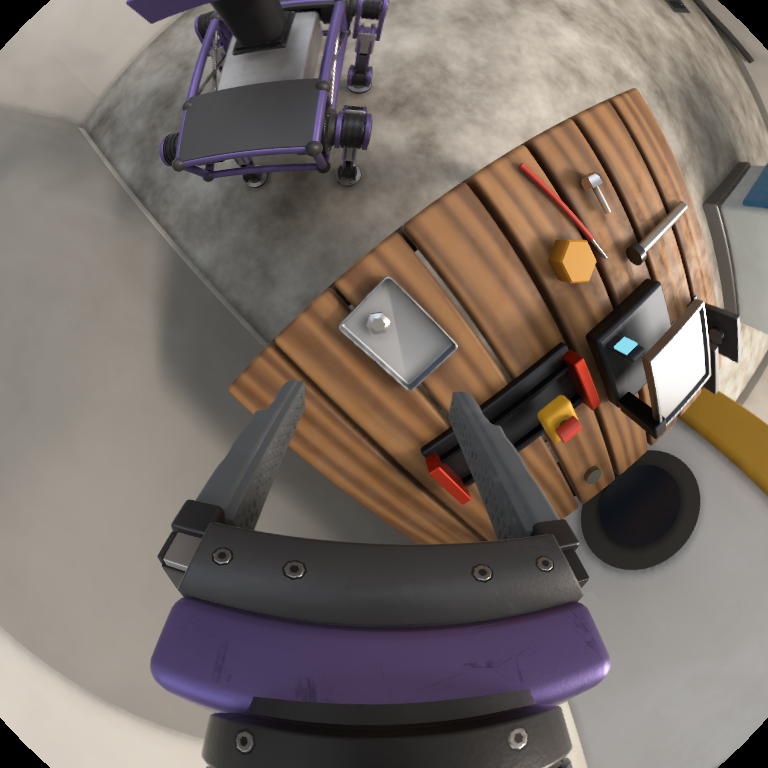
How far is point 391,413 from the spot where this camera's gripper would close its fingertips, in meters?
0.278

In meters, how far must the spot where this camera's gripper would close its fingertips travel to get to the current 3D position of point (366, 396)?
0.263

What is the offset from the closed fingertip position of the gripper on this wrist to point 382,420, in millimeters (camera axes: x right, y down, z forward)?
(1, 45, 279)

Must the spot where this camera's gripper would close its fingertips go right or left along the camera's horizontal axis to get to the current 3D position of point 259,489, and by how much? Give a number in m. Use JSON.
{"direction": "left", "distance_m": 0.038}

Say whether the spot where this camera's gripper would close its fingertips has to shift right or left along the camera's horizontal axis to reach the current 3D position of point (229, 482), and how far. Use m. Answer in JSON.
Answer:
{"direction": "left", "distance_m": 0.044}

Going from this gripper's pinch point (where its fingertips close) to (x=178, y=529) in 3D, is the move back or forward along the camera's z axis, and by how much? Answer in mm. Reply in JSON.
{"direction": "back", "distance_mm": 108}

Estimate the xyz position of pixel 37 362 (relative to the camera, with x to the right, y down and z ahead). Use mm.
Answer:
(-624, -39, 293)

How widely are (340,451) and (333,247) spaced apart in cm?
85.0

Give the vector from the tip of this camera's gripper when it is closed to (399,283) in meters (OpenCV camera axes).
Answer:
(0.022, -0.134, 0.200)

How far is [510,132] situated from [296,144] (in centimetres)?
96.5

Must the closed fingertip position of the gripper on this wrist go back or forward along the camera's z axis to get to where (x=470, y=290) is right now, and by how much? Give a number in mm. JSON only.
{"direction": "forward", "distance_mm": 207}

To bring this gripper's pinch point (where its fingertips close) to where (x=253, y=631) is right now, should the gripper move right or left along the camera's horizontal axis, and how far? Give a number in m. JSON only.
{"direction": "left", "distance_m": 0.018}

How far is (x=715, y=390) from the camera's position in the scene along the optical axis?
1.066ft

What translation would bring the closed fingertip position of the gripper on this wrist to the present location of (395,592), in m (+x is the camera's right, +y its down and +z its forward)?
(0.005, 0.029, -0.121)

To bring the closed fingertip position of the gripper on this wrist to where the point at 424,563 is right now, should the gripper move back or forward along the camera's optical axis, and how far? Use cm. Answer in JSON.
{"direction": "back", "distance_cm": 11.4}

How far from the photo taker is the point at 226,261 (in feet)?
3.393

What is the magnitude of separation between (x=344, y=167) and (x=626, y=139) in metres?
0.845

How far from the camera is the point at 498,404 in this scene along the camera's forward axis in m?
0.430

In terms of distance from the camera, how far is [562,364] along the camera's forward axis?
404 millimetres

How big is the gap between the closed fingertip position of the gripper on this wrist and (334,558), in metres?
0.118
